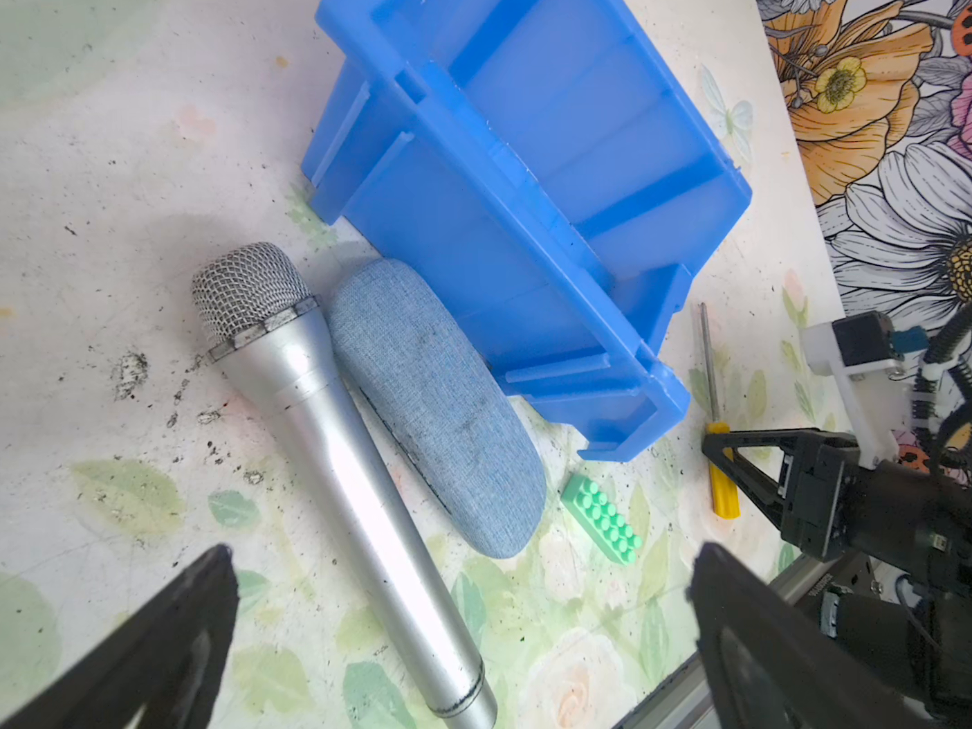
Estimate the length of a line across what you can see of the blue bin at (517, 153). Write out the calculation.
Real span ≈ 17.3 cm
Edge pixels: (415, 268), (681, 88)
Span in the image = √((681 − 415)² + (268 − 88)²) = 321 px
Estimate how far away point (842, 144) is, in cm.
64.4
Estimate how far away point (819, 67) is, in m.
0.657
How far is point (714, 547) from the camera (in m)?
0.092
